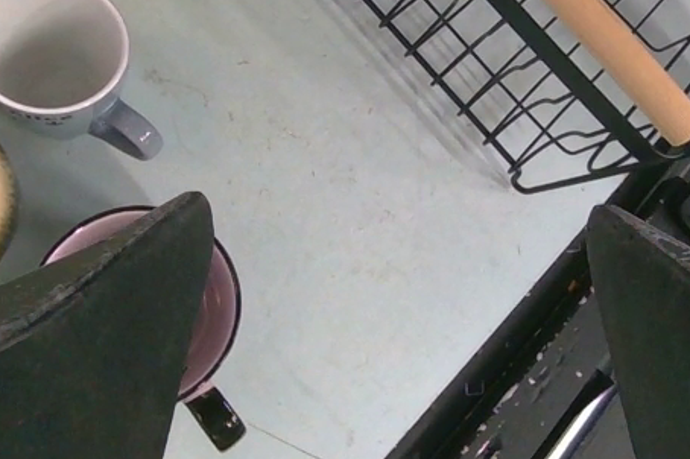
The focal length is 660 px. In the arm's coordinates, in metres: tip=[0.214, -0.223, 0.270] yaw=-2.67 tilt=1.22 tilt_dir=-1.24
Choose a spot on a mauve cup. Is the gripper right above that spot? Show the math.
Mauve cup: at (208, 408)
Where the gripper would land: (237, 297)
Gap right in the picture ≈ -0.019 m
Gap up in the picture ≈ -0.054 m
Picture right, in the arm's axes = (cos(yaw), sin(yaw)) = (cos(-2.67), sin(-2.67)) = (-0.891, -0.454)
Picture up, in the arm's axes = (-sin(yaw), cos(yaw)) = (0.454, -0.891)
Move = gap right × picture right + gap up × picture up = -0.019 × (-0.891, -0.454) + (-0.054) × (0.454, -0.891) = (-0.008, 0.057) m
New position = tip + move = (0.214, -0.223) + (-0.008, 0.057) = (0.206, -0.166) m
Length of the move = √((-0.008)² + 0.057²) = 0.058 m
Lined up (within 0.02 m)? 0.058 ≥ 0.02, so no
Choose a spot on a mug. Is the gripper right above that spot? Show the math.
Mug: at (43, 32)
Where the gripper would land: (237, 297)
Gap right in the picture ≈ -0.116 m
Gap up in the picture ≈ 0.127 m
Picture right, in the arm's axes = (cos(yaw), sin(yaw)) = (cos(-2.67), sin(-2.67)) = (-0.891, -0.454)
Picture up, in the arm's axes = (-sin(yaw), cos(yaw)) = (0.454, -0.891)
Move = gap right × picture right + gap up × picture up = -0.116 × (-0.891, -0.454) + 0.127 × (0.454, -0.891) = (0.161, -0.060) m
New position = tip + move = (0.214, -0.223) + (0.161, -0.060) = (0.375, -0.283) m
Length of the move = √(0.161² + (-0.060)²) = 0.172 m
Lined up (within 0.02 m)? 0.172 ≥ 0.02, so no
